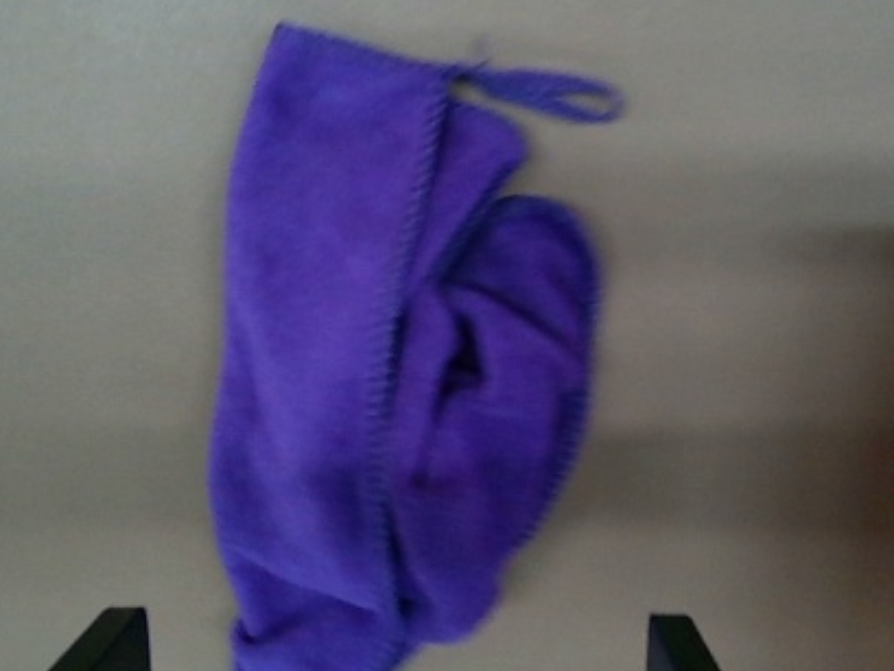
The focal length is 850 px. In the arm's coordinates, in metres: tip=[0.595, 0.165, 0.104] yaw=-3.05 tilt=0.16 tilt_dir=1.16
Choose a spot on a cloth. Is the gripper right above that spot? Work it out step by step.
Cloth: at (403, 429)
Spot straight below the gripper: (442, 467)
Offset right in the image ~ -0.011 m
Offset up in the image ~ 0.010 m
Image right, in the arm's axes = (cos(yaw), sin(yaw)) = (cos(-3.05), sin(-3.05)) = (-0.996, -0.091)
Image up, in the arm's axes = (-sin(yaw), cos(yaw)) = (0.091, -0.996)
Move = offset right * image right + offset up * image up = -0.011 * (-0.996, -0.091) + 0.010 * (0.091, -0.996) = (0.012, -0.009) m
Goal = tip + move = (0.595, 0.165) + (0.012, -0.009) = (0.607, 0.156) m
Distance to move = sqrt(0.012**2 + (-0.009)**2) = 0.015 m
Lined up (within 0.02 m)? 0.015 < 0.02, so yes
